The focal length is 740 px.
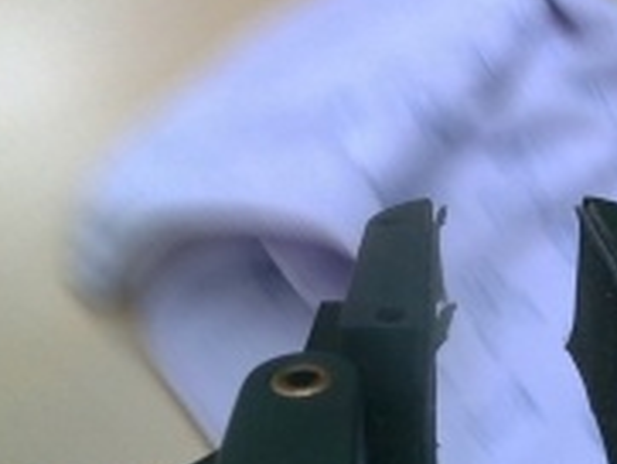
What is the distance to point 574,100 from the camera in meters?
0.317

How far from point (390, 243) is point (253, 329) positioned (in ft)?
0.474

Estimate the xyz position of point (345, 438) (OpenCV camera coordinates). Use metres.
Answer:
(0.003, 0.017, 0.061)

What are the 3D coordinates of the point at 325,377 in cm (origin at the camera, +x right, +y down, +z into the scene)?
(0.2, 1.3, 7.0)

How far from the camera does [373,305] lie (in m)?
0.078

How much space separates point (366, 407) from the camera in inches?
2.92

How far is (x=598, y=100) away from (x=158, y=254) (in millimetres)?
206

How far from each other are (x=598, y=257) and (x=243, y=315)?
15.8 centimetres

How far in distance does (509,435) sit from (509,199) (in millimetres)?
98

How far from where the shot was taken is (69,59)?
0.310 m

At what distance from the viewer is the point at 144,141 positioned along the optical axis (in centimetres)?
26.8

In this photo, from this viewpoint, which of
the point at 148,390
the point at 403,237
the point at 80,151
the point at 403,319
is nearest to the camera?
the point at 403,319

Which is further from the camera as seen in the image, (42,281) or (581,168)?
(581,168)

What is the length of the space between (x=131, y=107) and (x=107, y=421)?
0.130m

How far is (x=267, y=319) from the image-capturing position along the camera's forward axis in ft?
0.773

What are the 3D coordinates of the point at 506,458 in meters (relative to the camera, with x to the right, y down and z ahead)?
(0.058, 0.066, 0.210)

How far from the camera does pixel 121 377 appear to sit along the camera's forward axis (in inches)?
8.65

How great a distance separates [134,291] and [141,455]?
5.3 centimetres

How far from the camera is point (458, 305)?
24.5cm

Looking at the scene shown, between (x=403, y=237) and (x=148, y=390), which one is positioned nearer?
(x=403, y=237)

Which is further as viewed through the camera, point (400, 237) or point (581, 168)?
point (581, 168)

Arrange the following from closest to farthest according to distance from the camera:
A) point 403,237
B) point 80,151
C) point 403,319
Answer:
point 403,319 → point 403,237 → point 80,151

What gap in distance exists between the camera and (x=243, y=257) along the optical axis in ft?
0.806
